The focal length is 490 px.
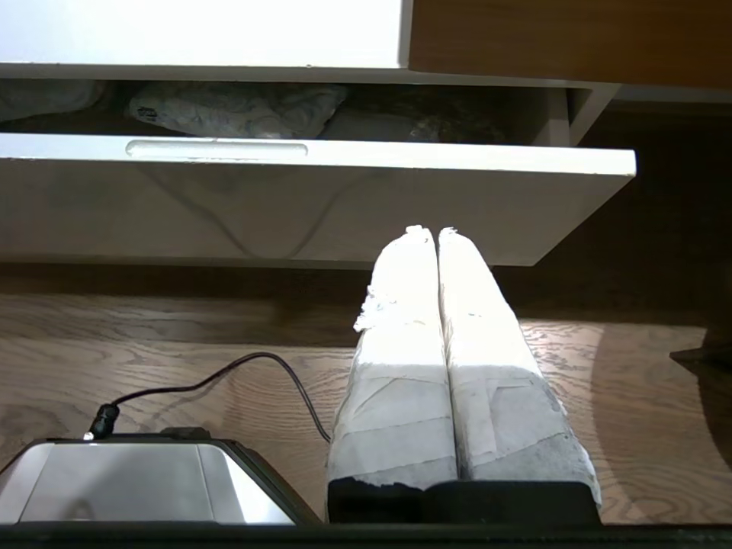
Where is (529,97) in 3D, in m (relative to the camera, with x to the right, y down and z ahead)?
(0.143, -0.154, 0.418)

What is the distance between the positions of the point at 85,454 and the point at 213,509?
18.3 centimetres

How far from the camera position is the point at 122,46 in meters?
0.351

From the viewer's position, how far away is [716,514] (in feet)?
2.758

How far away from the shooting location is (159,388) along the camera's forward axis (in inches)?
35.44

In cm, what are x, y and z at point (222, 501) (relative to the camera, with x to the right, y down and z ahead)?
(-17.6, 27.9, 60.6)

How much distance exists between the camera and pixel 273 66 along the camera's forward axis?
0.343 metres

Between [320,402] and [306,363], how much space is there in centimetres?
7.7

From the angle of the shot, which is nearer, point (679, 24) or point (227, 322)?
point (679, 24)

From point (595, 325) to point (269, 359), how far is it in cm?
62.6

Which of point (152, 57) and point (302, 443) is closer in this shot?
point (152, 57)

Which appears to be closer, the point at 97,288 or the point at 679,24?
the point at 679,24

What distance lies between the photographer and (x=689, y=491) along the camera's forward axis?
0.853 m

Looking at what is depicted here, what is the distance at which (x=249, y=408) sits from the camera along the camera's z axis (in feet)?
2.915

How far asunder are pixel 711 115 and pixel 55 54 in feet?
3.942

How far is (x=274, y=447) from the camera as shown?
869 millimetres

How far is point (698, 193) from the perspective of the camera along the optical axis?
3.226ft
